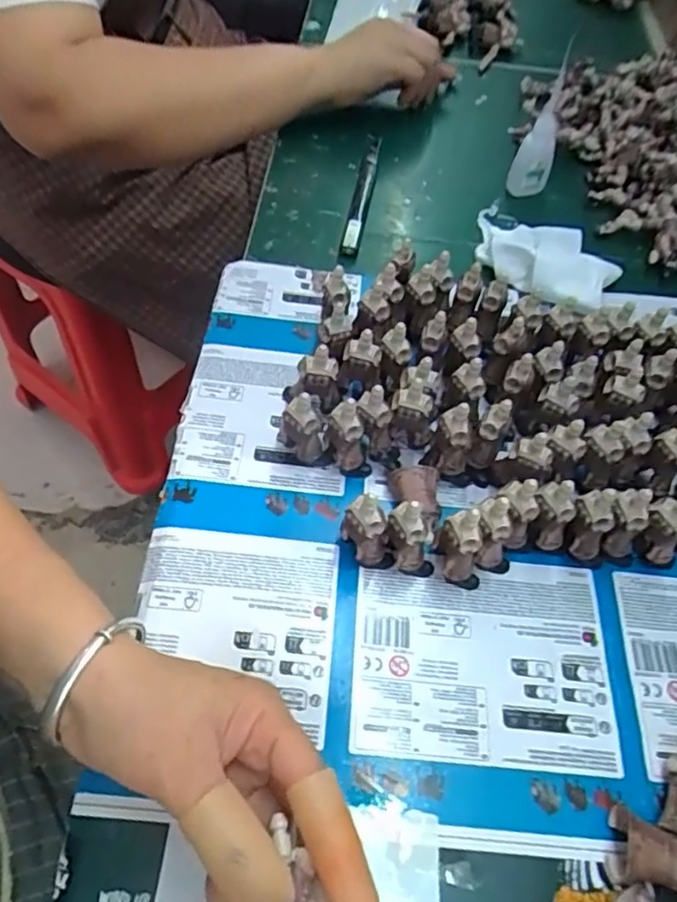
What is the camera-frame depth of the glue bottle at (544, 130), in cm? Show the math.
Edges: (574, 36), (520, 197)
Real span across the view ~ 14.2 cm
Span in pixels = sqrt((574 - 520)**2 + (197 - 36)**2) = 170 px
Focal length ~ 630 px
Depth = focal length * real span / span in pixels = 630 * 14.2 / 170 = 52.6 cm
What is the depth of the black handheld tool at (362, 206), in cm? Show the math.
Edges: (377, 137), (346, 259)
Real span across the view ~ 11.2 cm
Span in pixels = sqrt((377 - 346)**2 + (259 - 137)**2) = 126 px
Depth = focal length * real span / span in pixels = 630 * 11.2 / 126 = 56.0 cm
